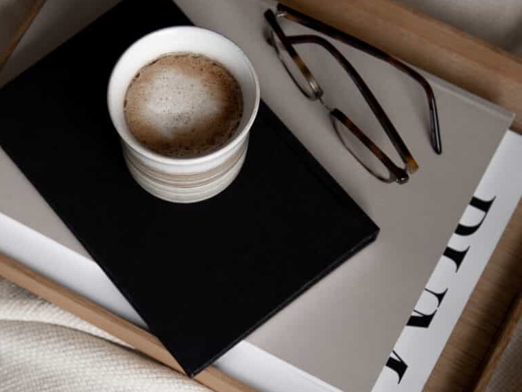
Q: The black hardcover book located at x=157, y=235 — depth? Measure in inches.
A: 33.5
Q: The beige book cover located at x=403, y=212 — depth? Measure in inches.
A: 34.1
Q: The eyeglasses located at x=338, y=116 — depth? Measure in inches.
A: 34.4
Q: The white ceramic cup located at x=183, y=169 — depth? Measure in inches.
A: 31.8
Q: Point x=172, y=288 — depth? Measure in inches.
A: 33.0
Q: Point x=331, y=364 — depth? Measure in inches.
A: 32.8
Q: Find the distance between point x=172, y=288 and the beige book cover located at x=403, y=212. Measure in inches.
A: 6.0
